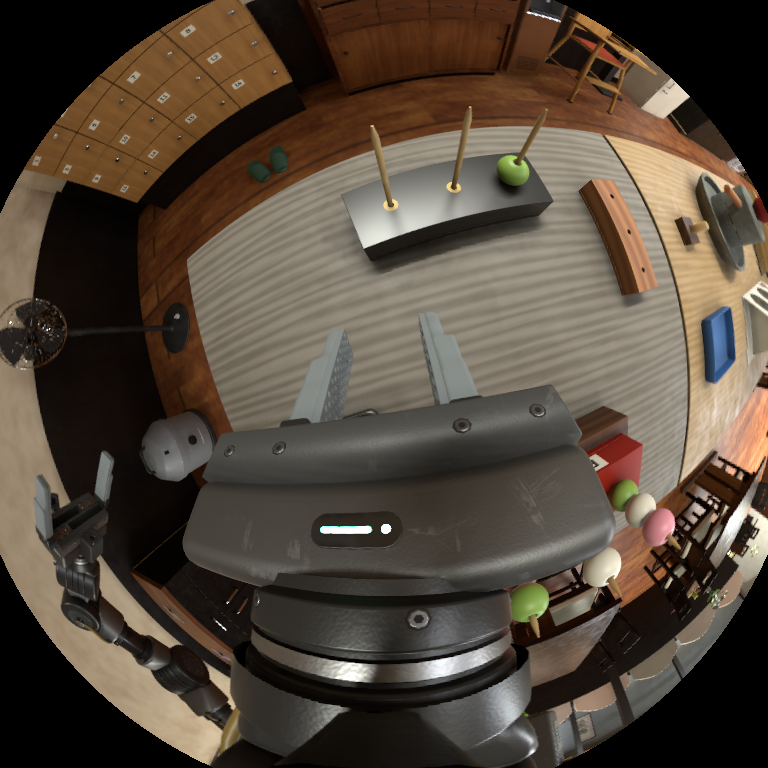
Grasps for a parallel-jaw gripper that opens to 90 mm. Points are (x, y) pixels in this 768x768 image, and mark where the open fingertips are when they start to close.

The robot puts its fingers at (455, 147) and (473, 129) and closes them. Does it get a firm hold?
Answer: Yes

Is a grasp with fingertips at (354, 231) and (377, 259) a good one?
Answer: No

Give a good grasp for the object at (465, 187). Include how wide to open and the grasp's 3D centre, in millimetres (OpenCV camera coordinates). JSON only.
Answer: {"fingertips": [[456, 127], [472, 148]], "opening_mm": 25, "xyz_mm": [58, -176, 113]}

